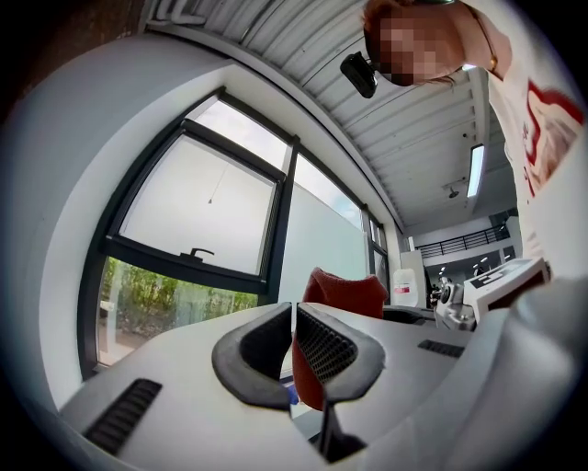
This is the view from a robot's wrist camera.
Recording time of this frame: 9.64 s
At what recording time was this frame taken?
9.64 s
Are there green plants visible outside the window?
Yes, there are
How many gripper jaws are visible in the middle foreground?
There are two gripper jaws.
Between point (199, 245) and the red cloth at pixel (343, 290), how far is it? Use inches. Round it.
about 31 inches
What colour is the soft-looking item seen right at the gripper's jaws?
Rust red
